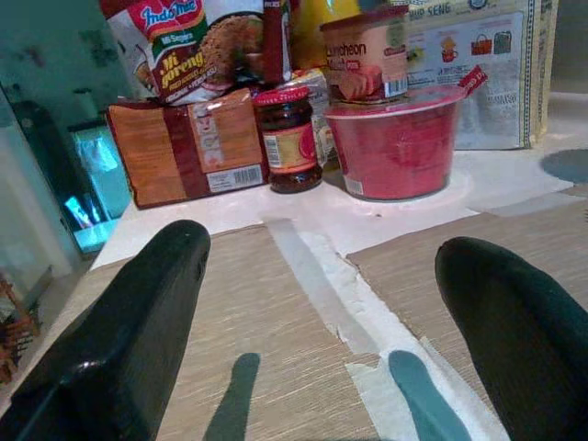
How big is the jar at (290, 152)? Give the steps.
Real size: about 10.6 cm
Edges: (280, 89), (296, 191)
Size in pixels = sqrt((296 - 280)^2 + (191 - 89)^2) = 103 px
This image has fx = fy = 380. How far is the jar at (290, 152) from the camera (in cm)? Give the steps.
Depth = focal length * real size / size in pixels = 380 * 10.6 / 103 = 39.1 cm
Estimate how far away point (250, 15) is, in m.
0.373
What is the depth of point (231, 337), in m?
0.208
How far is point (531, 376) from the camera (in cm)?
6.7
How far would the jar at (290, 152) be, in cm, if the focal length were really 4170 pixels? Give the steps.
Depth = focal length * real size / size in pixels = 4170 * 10.6 / 103 = 429.1 cm
